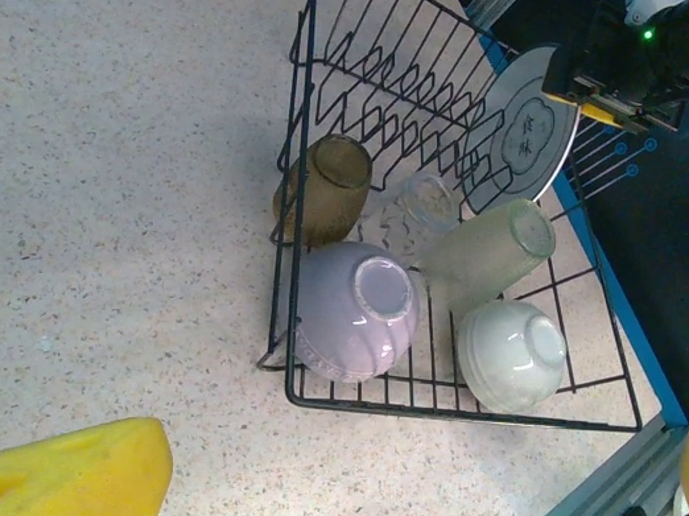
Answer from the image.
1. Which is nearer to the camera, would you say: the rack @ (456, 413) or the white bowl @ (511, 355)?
the rack
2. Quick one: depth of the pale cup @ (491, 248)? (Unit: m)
approx. 0.436 m
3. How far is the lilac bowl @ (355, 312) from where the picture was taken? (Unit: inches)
approx. 14.3 in
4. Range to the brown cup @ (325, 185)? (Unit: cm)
approx. 38.1 cm
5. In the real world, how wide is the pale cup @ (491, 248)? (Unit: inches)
approx. 2.8 in
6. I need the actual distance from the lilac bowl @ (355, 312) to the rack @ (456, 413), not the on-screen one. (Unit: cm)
approx. 9.8 cm
